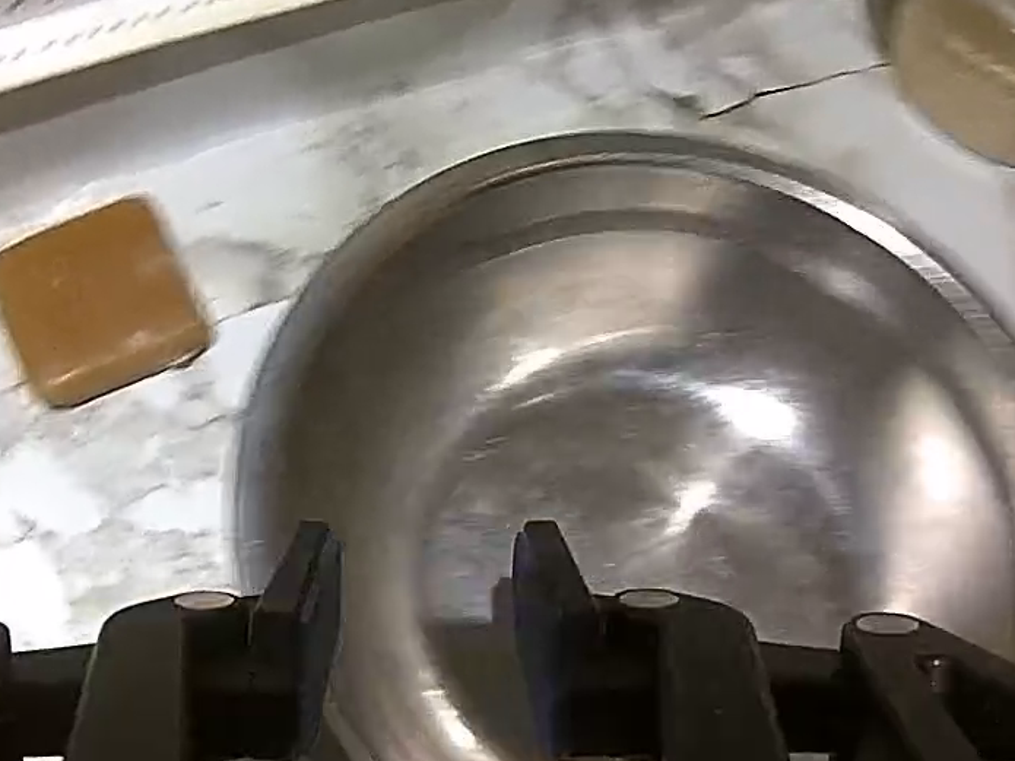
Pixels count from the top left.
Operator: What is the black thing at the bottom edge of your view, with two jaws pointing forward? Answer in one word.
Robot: Gripper
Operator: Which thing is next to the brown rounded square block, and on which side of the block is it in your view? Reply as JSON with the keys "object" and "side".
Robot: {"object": "metal bowl", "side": "right"}
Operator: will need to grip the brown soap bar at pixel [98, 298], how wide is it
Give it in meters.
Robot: Around 0.05 metres across.
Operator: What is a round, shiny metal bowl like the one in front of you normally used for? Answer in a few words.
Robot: Holding or mixing food
